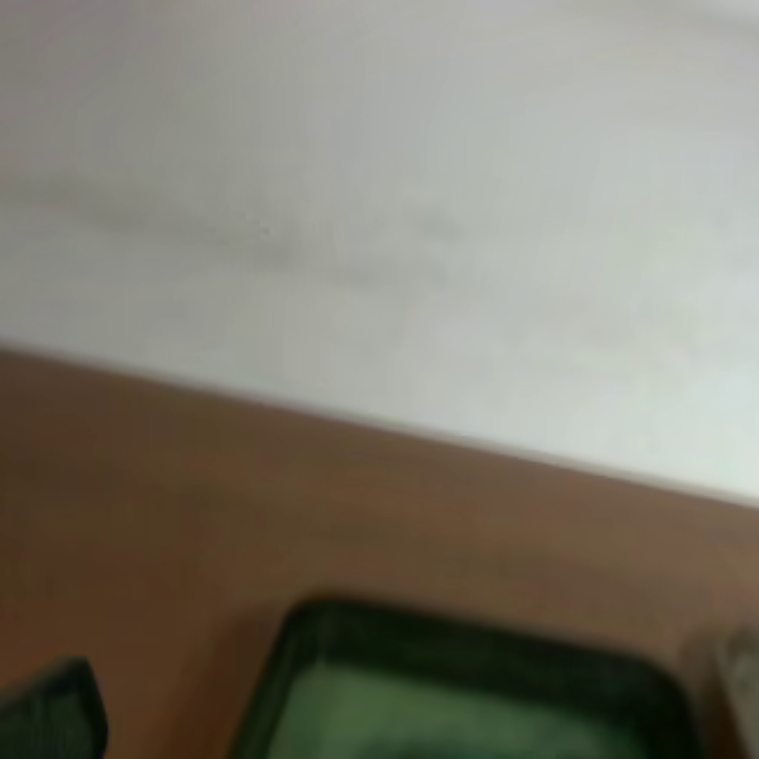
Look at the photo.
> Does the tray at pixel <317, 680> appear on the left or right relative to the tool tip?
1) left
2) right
1)
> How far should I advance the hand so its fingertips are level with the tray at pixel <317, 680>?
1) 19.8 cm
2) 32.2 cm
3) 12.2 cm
1)
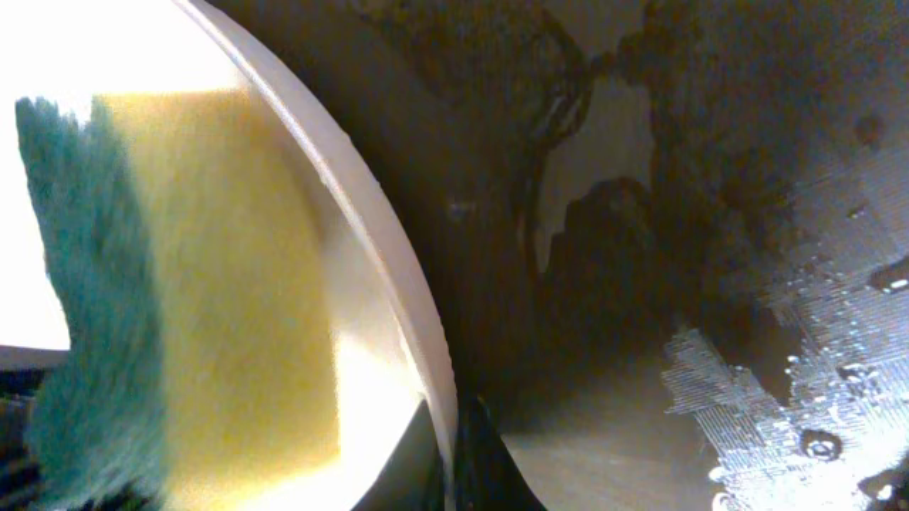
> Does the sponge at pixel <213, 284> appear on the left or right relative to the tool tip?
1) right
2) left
2)
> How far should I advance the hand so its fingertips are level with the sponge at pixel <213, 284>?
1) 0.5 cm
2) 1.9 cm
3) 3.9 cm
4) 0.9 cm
3)
